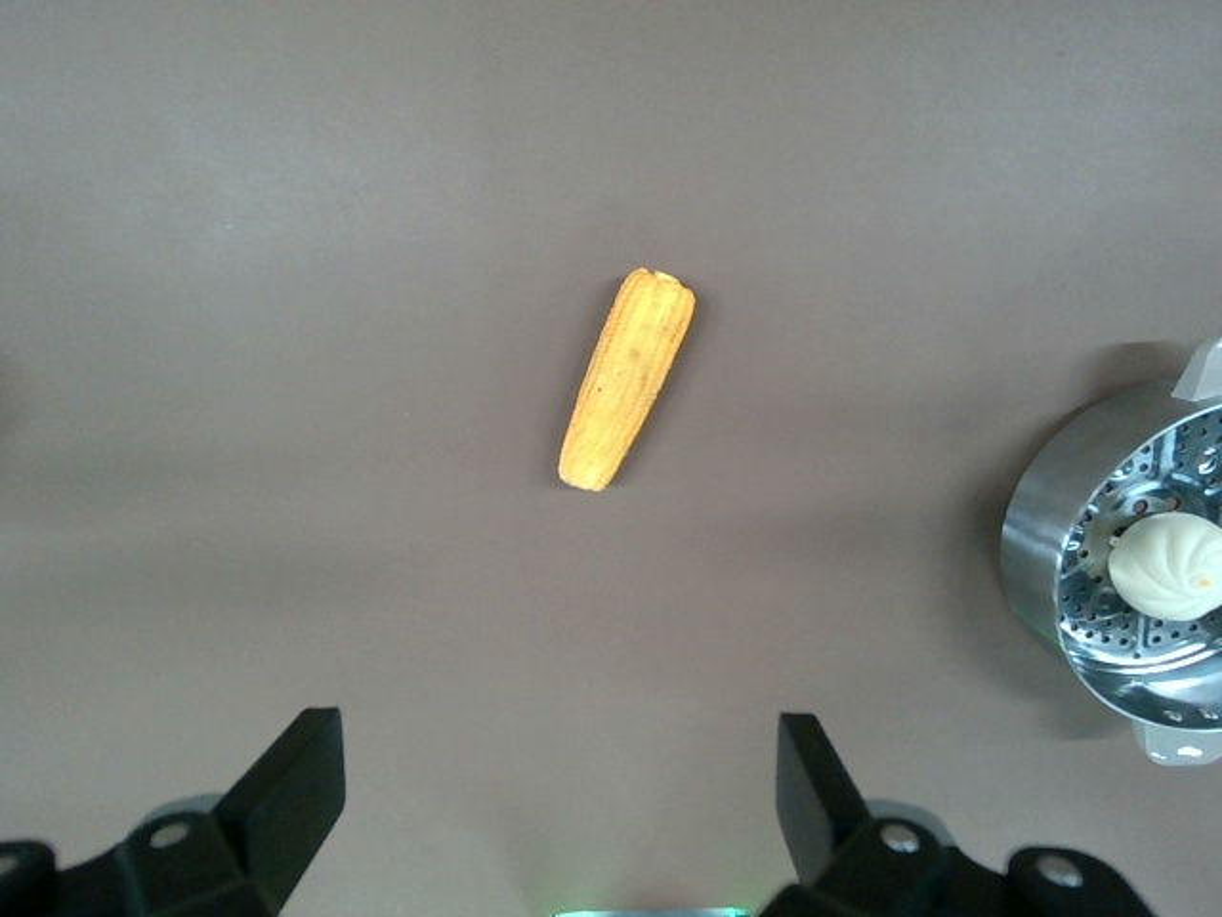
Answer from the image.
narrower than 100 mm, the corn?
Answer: Yes.
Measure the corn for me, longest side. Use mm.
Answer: 154 mm.
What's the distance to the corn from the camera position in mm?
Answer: 476 mm.
